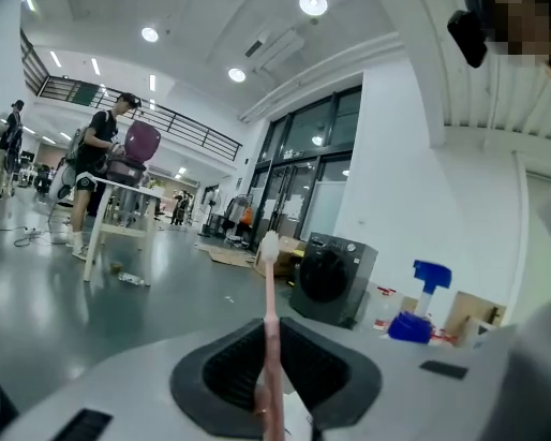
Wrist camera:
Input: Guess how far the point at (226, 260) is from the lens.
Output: Around 2.68 m.
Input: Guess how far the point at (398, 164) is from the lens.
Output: Around 1.87 m.
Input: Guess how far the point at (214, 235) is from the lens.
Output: Around 5.07 m.
